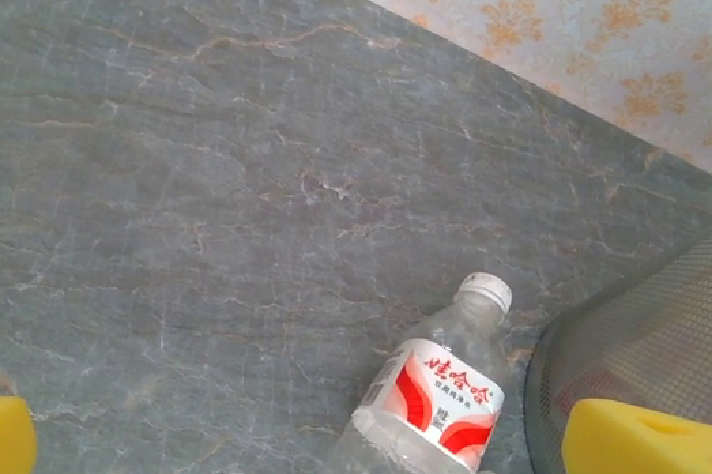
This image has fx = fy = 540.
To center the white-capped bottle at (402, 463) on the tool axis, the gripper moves 5.1 centimeters right and 14.4 centimeters down.
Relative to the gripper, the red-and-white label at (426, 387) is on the right.
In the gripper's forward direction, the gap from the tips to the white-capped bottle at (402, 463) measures 11.3 centimeters.
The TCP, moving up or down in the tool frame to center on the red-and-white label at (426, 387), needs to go 12.3 centimeters down.
